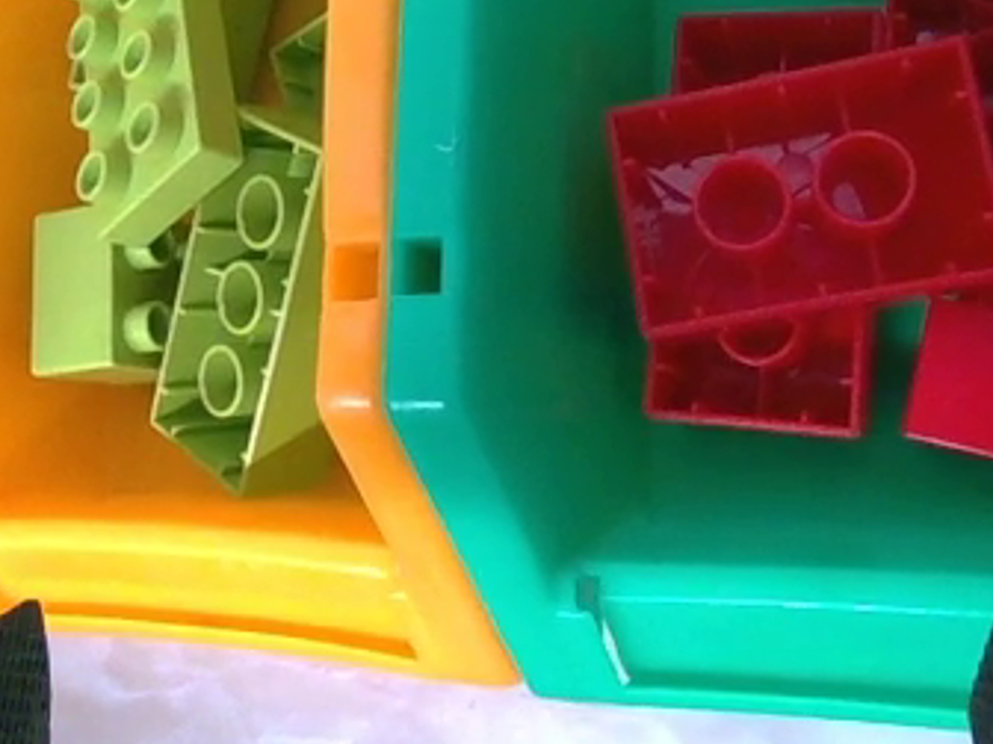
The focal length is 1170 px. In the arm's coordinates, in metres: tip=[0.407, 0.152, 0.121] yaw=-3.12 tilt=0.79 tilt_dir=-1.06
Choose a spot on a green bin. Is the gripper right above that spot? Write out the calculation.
Green bin: at (796, 624)
Spot straight below the gripper: (718, 611)
Error right in the image ~ 0.009 m
Error up in the image ~ -0.001 m
Image right, in the arm's axes = (cos(yaw), sin(yaw)) = (cos(-3.12), sin(-3.12)) = (-1.000, -0.022)
Image up, in the arm's axes = (-sin(yaw), cos(yaw)) = (0.022, -1.000)
Move = error right * image right + error up * image up = 0.009 * (-1.000, -0.022) + (-0.001) * (0.022, -1.000) = (-0.009, 0.001) m
Goal = tip + move = (0.407, 0.152) + (-0.009, 0.001) = (0.398, 0.153) m
Length of the move = sqrt((-0.009)**2 + 0.001**2) = 0.009 m
Lined up (within 0.02 m)? 0.009 < 0.02, so yes
